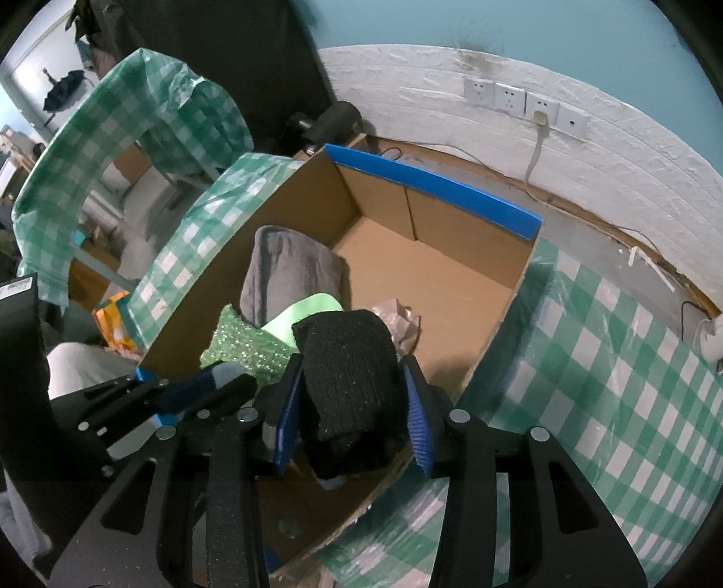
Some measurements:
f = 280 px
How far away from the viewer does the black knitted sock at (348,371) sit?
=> Approximately 10.2 cm
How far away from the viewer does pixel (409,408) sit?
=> Approximately 9.8 cm
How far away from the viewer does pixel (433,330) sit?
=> Approximately 25.6 cm
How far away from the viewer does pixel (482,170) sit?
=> Approximately 74.8 cm
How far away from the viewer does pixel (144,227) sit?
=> Approximately 129.7 cm
